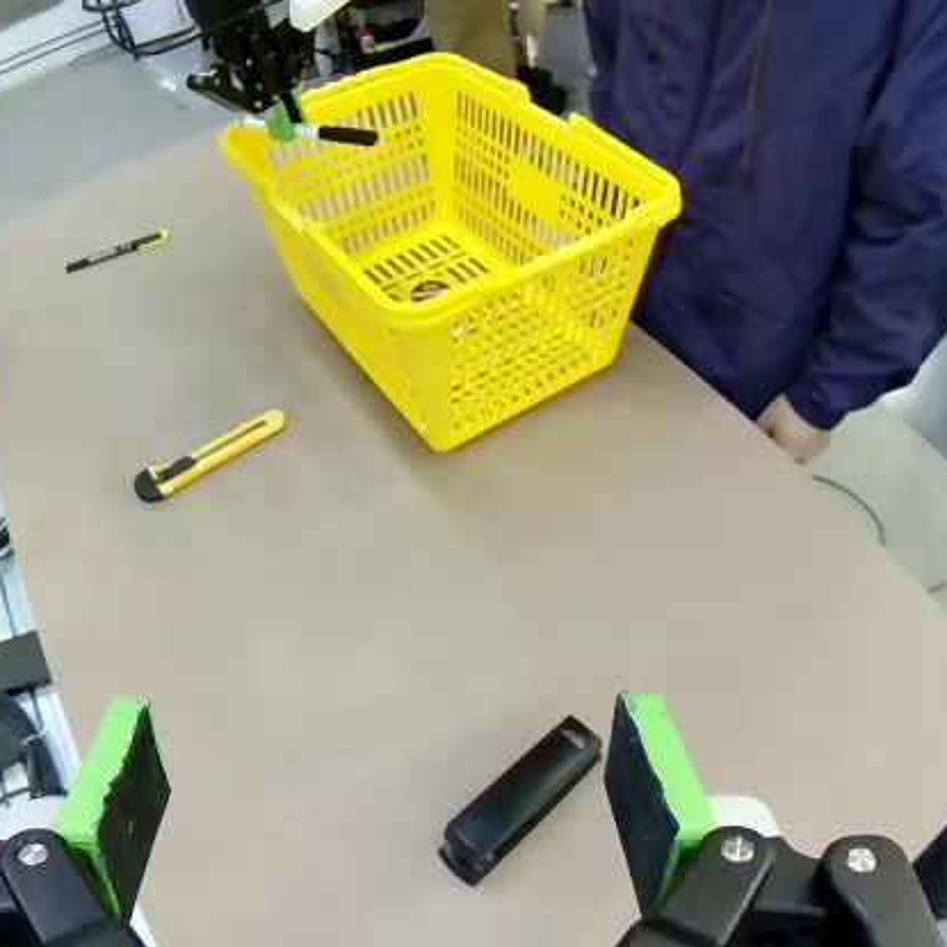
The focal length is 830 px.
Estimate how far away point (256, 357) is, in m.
0.792
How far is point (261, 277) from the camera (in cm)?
87.7
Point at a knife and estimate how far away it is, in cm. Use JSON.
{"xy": [208, 455], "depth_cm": 70.6}
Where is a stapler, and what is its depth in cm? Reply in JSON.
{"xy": [523, 797], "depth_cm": 45.5}
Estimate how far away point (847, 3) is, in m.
0.492
